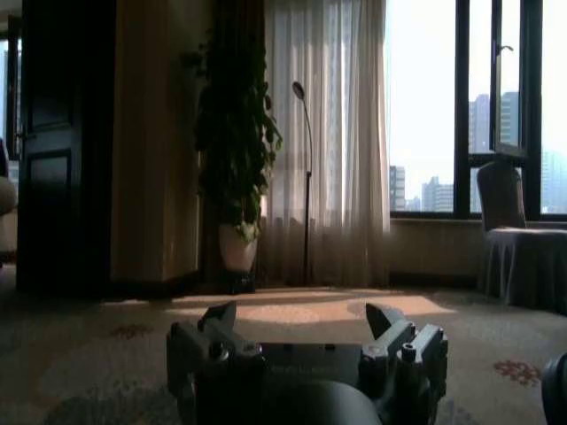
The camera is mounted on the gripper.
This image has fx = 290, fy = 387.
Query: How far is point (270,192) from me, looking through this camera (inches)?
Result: ~115 inches
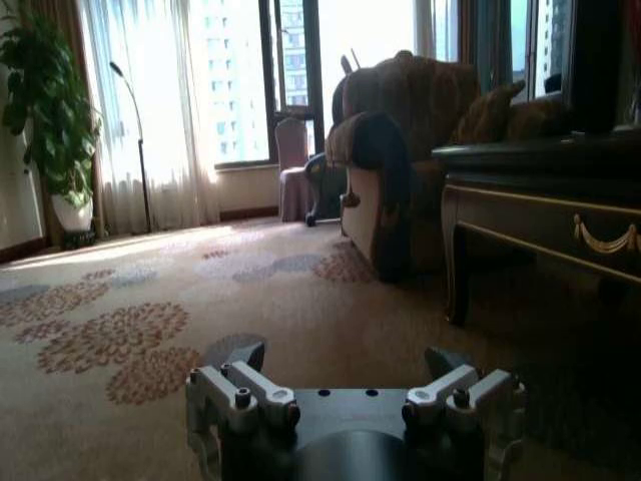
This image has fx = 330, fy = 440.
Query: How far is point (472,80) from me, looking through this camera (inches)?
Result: ~82 inches
